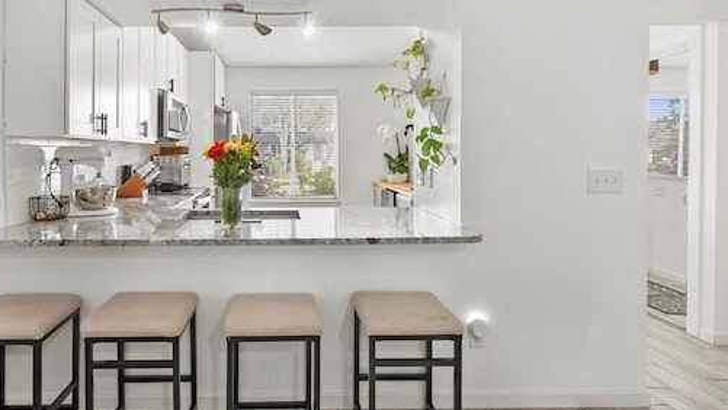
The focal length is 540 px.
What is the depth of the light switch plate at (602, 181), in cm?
261.1
